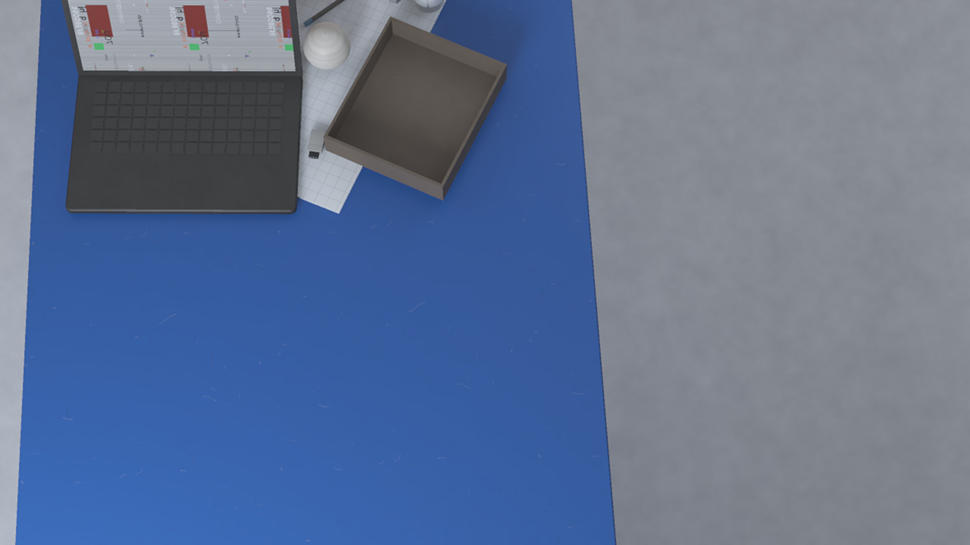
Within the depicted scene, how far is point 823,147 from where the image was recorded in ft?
11.224

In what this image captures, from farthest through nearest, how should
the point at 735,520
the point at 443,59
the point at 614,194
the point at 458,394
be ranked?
the point at 614,194 → the point at 735,520 → the point at 443,59 → the point at 458,394

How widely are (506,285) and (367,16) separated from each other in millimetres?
459

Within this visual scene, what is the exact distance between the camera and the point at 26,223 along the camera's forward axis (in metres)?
3.356

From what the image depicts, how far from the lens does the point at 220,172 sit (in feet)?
7.901

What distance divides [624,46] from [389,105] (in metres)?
1.145

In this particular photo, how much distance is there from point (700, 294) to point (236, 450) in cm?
127.6

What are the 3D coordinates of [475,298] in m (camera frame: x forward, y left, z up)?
(2.356, 0.013, -0.035)

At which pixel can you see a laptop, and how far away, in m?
[185,107], 2.444 m

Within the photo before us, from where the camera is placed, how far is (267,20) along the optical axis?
238.9 centimetres

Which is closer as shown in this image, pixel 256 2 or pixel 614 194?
pixel 256 2

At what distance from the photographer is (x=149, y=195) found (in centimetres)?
239.5

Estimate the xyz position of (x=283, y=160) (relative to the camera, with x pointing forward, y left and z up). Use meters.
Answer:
(2.415, 0.278, 0.154)

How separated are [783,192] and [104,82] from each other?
1.451 m

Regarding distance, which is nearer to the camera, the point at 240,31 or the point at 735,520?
the point at 240,31

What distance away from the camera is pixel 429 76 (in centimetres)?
247.5

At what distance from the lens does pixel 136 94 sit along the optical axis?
2.452 meters

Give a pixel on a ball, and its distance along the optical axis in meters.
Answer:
[326,45], 2.425 meters

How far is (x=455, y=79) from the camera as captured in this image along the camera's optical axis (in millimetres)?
2473
